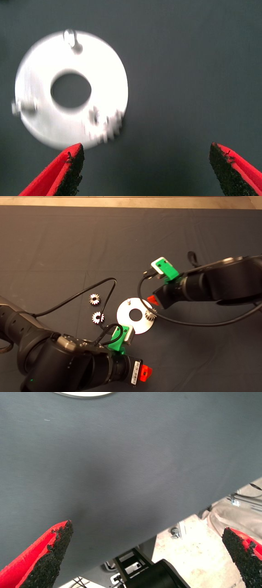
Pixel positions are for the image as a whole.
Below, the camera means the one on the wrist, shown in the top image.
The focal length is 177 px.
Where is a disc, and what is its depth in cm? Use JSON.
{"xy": [71, 90], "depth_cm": 21.5}
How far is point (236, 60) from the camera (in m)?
0.216
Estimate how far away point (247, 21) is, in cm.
21.5
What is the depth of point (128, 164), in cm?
21.8
